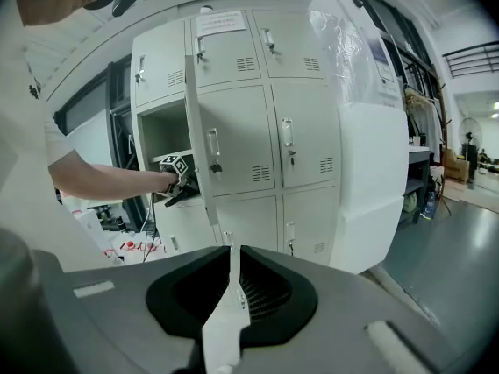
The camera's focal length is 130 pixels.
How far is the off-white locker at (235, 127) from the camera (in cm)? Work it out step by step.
True size ≈ 40.9 cm
Edges: (230, 89), (244, 192)
Apparent size = sqrt((244 - 230)^2 + (192 - 89)^2) = 104 px
Depth = focal length * true size / apparent size = 130 * 40.9 / 104 = 51.1 cm
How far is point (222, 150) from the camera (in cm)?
49.8
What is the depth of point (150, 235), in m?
1.293
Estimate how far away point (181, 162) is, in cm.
51.9
